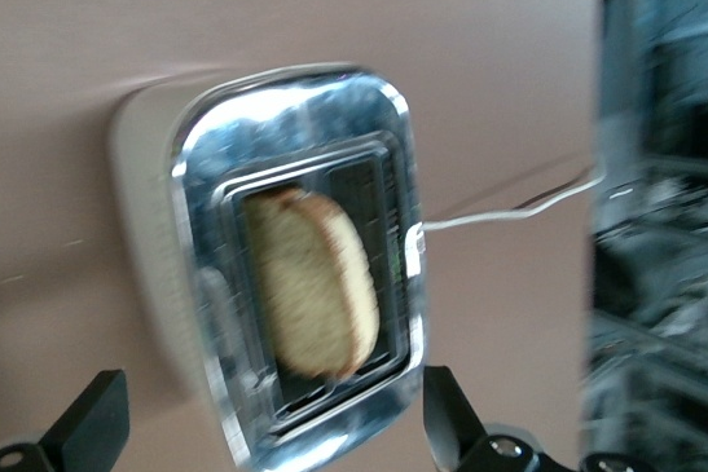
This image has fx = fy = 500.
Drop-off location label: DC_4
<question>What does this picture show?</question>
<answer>A slice of bread sits in the slot of a shiny toaster on a plain surface, with a white cord running off to the right and dark gripper fingers at the bottom edge.</answer>
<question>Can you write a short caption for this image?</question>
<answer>A slice of bread resting in a shiny metal-topped toaster.</answer>
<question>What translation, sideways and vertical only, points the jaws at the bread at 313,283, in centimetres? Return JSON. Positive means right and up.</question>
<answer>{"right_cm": 1.4, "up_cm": 0.3}</answer>
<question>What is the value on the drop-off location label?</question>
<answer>The drop-off location label is DC_4.</answer>
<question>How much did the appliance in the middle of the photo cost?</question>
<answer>I can't tell its price from the photo.</answer>
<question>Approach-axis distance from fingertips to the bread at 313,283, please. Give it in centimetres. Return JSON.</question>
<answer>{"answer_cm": 9.5}</answer>
